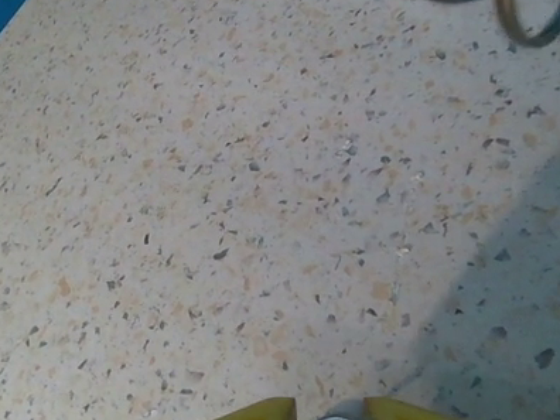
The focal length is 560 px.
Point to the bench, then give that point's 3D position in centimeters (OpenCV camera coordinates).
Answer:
(152, 229), at (-3.6, 0.6, 16.0)

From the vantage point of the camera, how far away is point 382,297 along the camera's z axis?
112mm

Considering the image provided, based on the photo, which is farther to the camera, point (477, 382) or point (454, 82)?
point (454, 82)

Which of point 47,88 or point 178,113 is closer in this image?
point 178,113

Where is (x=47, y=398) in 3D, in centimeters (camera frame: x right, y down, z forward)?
(-6.1, 5.0, 14.9)

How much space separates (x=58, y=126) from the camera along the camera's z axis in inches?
8.58

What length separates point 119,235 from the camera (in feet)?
0.55

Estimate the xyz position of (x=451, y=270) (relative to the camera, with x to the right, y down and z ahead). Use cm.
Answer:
(3.4, 1.2, 10.7)

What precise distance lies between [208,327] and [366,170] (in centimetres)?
5.3

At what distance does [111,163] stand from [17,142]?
0.07m

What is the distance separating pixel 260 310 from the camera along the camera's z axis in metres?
0.13

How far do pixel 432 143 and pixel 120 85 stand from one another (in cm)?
12.9

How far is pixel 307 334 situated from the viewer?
0.12 metres

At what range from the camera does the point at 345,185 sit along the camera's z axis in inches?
5.17

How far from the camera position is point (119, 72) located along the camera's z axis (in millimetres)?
214

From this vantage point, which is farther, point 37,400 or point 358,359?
point 37,400

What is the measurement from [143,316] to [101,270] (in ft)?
0.09

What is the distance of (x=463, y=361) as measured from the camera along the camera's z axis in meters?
0.10
